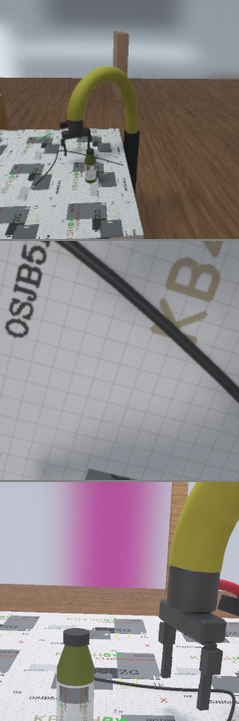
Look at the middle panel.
From where the picture was taken, the point at (x=221, y=377) is about six inches away.
The point at (x=88, y=417) sits six inches from the camera.
The vector from the point at (x=221, y=377) to the point at (x=6, y=426) has a length of four inches.
From the viewpoint of this photo, the point at (x=6, y=426) is six inches away.
The real-world distance between the point at (x=88, y=417) and the point at (x=131, y=447) is approximately one inch.
The distance between the lens and the point at (x=167, y=343) is six inches.
The z-distance from the camera to the point at (x=233, y=437) is six inches.
The point at (x=136, y=356) sits six inches from the camera.
